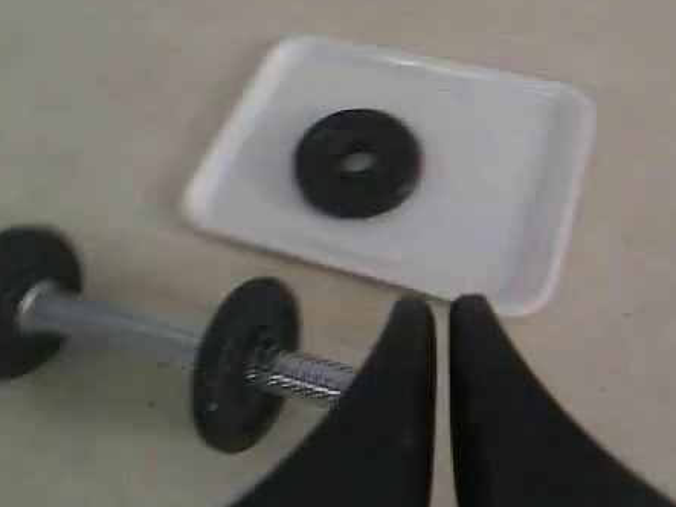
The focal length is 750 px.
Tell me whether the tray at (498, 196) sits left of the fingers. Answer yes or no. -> No.
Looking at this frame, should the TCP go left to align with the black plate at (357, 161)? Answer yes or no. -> Yes.
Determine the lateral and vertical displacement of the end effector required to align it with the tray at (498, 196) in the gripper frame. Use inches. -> Right: 1.5 inches, down: 5.4 inches.
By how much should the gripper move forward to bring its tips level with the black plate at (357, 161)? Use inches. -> 15.8 inches.
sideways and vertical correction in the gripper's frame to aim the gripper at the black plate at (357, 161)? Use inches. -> Left: 2.4 inches, down: 4.9 inches.
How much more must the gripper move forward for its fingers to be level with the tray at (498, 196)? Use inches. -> 14.6 inches.
